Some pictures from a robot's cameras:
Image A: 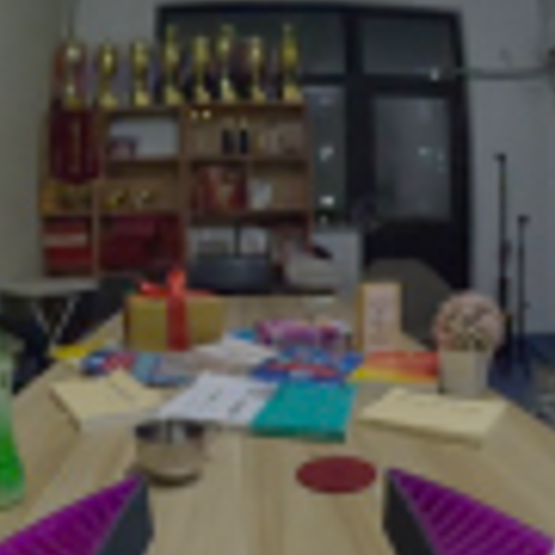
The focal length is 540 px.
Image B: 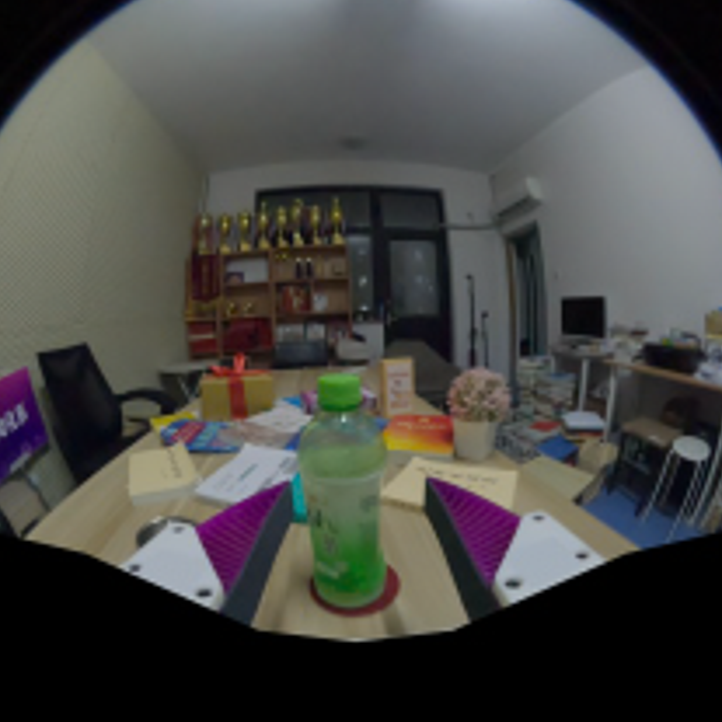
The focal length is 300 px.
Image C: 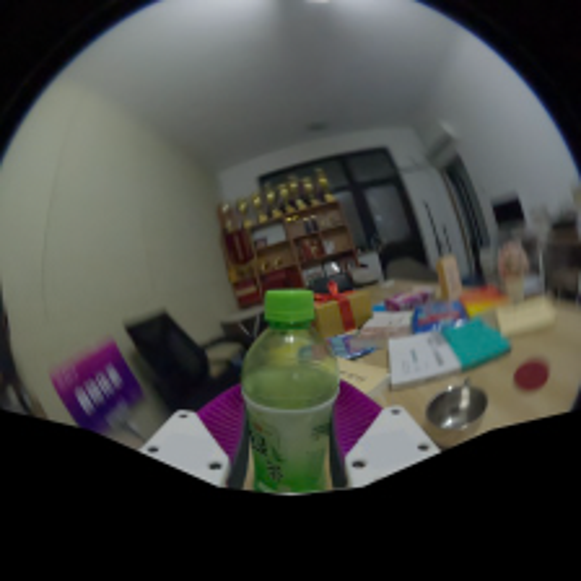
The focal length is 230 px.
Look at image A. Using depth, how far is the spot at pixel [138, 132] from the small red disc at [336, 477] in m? 3.31 m.
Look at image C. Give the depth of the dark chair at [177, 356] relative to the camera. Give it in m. 1.19 m.
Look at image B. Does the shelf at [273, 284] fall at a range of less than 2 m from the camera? Nope.
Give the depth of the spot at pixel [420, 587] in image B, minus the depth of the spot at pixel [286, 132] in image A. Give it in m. -3.30 m.
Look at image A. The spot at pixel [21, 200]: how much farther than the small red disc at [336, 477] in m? 2.49 m.
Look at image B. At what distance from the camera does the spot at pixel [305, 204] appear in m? 3.20 m.
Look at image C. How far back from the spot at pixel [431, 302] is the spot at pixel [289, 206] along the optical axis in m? 2.45 m.
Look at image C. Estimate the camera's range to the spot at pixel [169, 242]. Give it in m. 1.89 m.
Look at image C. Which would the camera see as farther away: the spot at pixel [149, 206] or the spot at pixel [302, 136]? The spot at pixel [302, 136].
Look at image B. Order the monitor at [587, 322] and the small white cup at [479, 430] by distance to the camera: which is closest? The small white cup.
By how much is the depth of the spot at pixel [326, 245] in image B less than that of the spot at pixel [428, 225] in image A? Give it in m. 0.91 m.
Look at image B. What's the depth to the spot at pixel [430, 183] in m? 3.34 m.
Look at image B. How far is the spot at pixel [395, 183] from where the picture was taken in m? 3.28 m.
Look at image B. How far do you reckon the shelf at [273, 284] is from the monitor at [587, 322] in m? 3.01 m.
